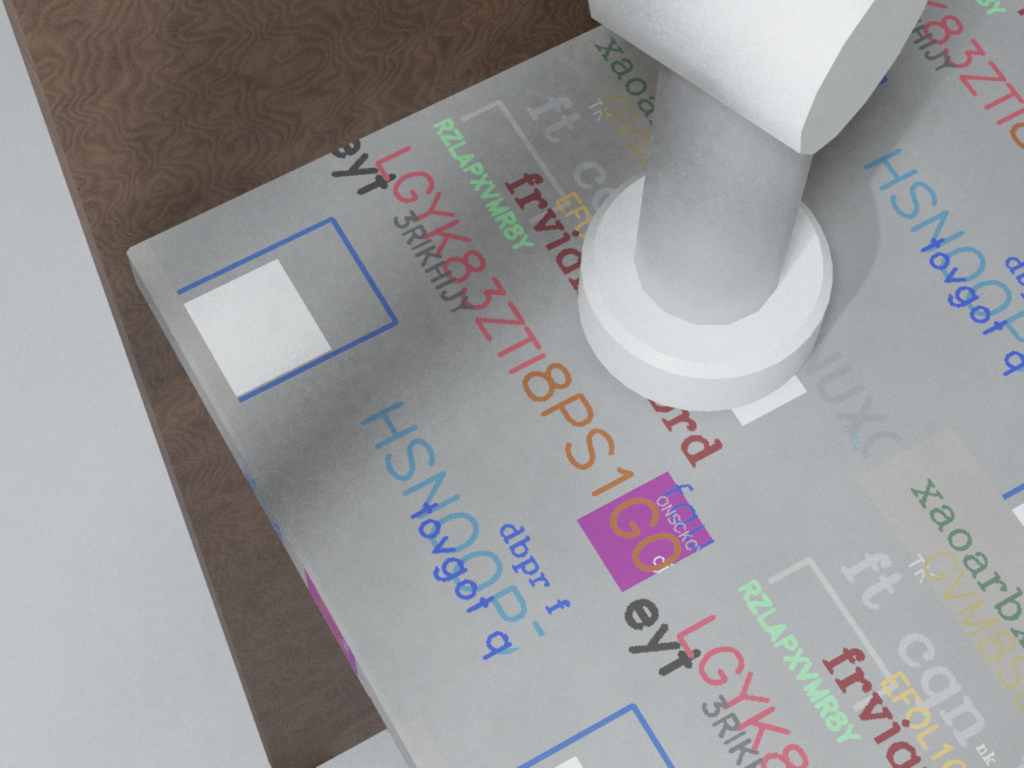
From where the picture was taken, the point at x=628, y=319 is about 731 mm away.
The point at x=763, y=223 is at a depth of 671 mm.
Relative to the camera, the point at x=751, y=27 sits at a depth of 564 mm.
Between the point at x=810, y=84 and the point at x=935, y=567, the greater distance from the camera belongs to the point at x=935, y=567.
The point at x=865, y=119 sits 811 mm from the camera.
From the lens, the point at x=649, y=68 is about 820 mm away.
Taking depth into account, the point at x=763, y=223 and the point at x=649, y=68 are 169 mm apart.
The 3D distance between the point at x=810, y=84 and the point at x=628, y=319 comes to 185 mm.
